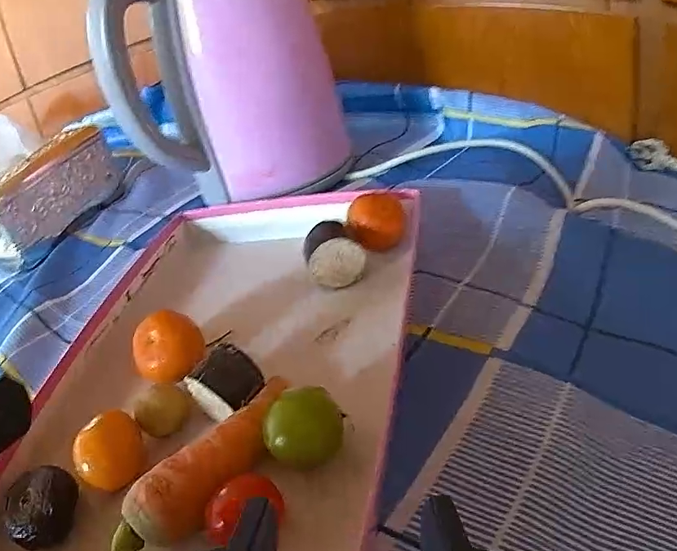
Is pixel (x=240, y=280) in excess of 0.19 m from the lens? Answer yes or no.
Answer: Yes
Is pixel (x=349, y=369) in excess of 0.45 m from the lens? Answer yes or no.
Answer: No
Is pixel (x=566, y=313) in excess of 0.5 m from the lens? Answer yes or no.
Answer: No
Is pixel (x=384, y=507) in excess of 0.087 m from the lens? Answer yes or no.
Answer: Yes
Is pixel (x=85, y=431) in excess of 0.1 m from the lens? Answer yes or no.
Answer: Yes
Is pixel (x=331, y=124) in excess of 0.8 m from the lens? Answer yes or no.
Answer: No
Looking at this photo, what's the depth of pixel (x=389, y=123) in m? A rough figure will do.
Answer: 0.53 m
